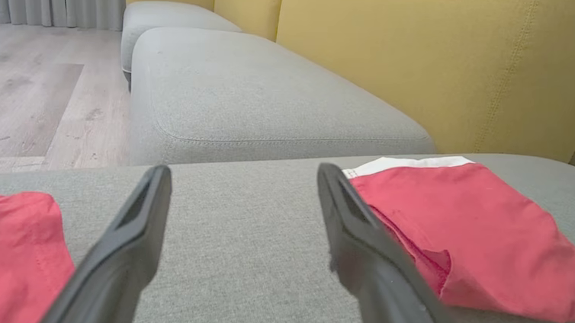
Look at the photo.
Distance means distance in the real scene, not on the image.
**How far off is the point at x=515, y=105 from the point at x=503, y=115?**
2.5 cm.

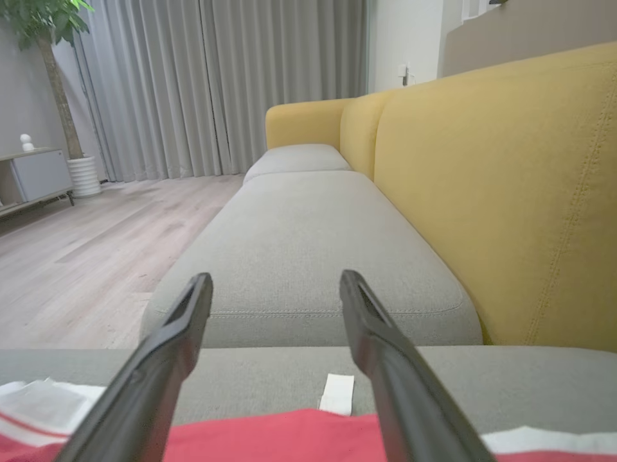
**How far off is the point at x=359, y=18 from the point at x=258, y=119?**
129.8 cm.

